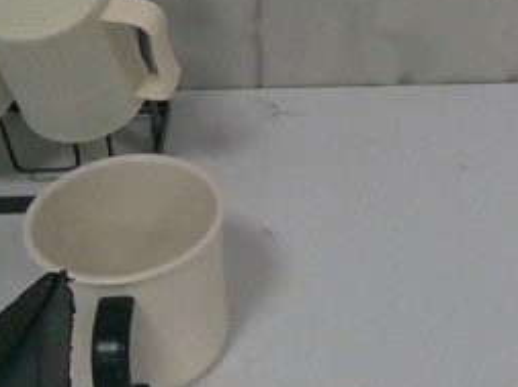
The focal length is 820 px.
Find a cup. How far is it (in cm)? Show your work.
Location: (130, 226)
Opposite edges: (100, 162), (186, 383)
Size in pixels = sqrt((186 - 100)**2 + (383 - 162)**2) = 237 px
Real size ~ 11.8 cm
Distance = focal length * real size / size in pixels = 820 * 11.8 / 237 = 40.8 cm
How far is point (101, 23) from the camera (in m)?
0.434
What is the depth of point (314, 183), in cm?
54.5
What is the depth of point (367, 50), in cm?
63.0
